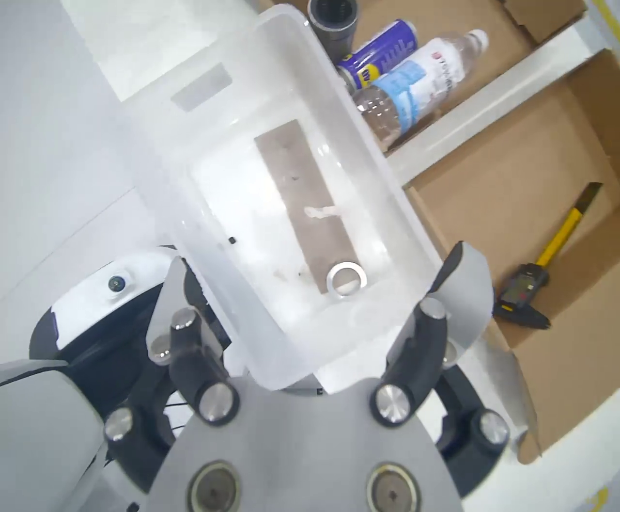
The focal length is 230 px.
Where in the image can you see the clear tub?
[372,149]

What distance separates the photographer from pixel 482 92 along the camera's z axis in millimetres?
220

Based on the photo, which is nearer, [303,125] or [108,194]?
[303,125]

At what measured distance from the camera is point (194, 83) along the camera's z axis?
0.695ft

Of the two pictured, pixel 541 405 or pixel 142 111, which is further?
pixel 541 405

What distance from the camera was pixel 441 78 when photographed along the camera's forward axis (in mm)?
223

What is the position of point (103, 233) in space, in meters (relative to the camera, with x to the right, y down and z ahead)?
(-0.942, -0.057, 1.019)

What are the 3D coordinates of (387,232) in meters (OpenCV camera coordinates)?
(0.098, -0.017, 0.293)

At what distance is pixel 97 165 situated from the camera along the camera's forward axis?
3.353 ft

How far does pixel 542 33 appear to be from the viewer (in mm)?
257

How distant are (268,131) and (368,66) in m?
0.132

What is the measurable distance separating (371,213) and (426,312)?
0.228 metres

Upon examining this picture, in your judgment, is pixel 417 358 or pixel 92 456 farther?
pixel 92 456

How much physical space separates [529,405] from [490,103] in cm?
34.4

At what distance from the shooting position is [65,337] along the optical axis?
2.173 feet

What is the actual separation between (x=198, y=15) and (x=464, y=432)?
1.487 ft

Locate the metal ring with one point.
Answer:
(347, 280)

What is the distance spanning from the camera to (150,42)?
0.915ft

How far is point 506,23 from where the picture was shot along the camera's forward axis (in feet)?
0.901
